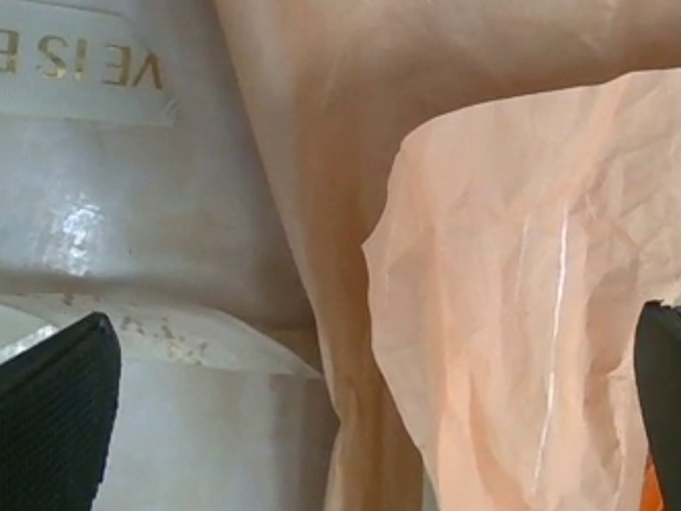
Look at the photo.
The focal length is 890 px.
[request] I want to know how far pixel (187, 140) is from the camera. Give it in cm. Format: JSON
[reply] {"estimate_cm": 23}
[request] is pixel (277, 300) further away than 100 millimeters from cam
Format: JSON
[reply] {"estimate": true}
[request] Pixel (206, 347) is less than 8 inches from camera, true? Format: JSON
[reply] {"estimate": false}
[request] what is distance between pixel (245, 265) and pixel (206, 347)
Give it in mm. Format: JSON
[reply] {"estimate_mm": 26}
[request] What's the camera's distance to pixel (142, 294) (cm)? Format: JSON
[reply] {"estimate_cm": 24}
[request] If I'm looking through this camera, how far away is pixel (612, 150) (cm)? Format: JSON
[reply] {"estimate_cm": 22}
